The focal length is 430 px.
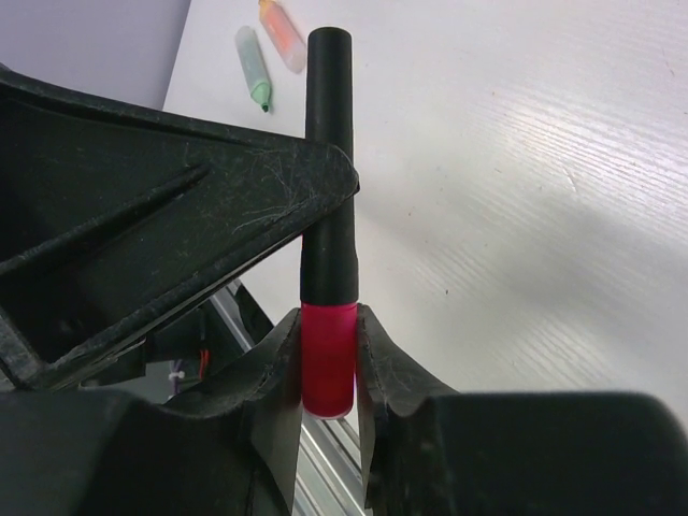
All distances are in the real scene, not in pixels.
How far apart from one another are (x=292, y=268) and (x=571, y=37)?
253 millimetres

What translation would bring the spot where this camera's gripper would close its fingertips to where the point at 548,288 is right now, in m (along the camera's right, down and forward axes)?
(0.109, -0.005, 0.067)

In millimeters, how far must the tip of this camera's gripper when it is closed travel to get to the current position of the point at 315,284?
30

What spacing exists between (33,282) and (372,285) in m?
0.230

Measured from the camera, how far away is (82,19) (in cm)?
48.8

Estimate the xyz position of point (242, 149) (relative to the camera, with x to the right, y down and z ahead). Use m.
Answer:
(-0.025, -0.027, 0.102)

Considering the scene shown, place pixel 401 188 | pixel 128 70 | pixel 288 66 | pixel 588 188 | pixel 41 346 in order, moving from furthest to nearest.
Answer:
pixel 128 70 → pixel 288 66 → pixel 401 188 → pixel 588 188 → pixel 41 346

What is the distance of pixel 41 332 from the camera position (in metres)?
0.087

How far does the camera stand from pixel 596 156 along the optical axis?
0.663 ft

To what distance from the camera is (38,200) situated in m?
0.093

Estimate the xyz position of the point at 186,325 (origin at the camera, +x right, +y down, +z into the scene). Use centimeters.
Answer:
(-16.6, 6.7, 44.2)

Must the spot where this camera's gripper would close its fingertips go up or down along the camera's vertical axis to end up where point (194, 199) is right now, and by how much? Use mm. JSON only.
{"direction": "up", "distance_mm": 34}

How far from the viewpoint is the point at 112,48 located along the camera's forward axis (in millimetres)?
521

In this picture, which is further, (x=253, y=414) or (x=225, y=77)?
(x=225, y=77)

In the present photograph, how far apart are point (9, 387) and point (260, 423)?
2.03 inches

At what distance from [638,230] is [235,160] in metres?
0.181

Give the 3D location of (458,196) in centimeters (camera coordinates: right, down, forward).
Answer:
(6.8, -3.9, 25.5)

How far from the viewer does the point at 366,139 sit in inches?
12.20

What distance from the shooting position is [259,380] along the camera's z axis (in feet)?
0.275

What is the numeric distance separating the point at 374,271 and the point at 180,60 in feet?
1.410

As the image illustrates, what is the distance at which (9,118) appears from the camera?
93 mm

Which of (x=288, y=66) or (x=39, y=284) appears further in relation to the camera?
(x=288, y=66)

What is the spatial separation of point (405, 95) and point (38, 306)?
0.253m

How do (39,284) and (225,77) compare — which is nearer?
(39,284)

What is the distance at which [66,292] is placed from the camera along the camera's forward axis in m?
0.093

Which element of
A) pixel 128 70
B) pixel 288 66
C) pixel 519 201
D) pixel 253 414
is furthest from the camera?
pixel 128 70

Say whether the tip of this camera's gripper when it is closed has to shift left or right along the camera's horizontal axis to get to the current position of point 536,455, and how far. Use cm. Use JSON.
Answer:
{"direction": "right", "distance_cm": 1.9}
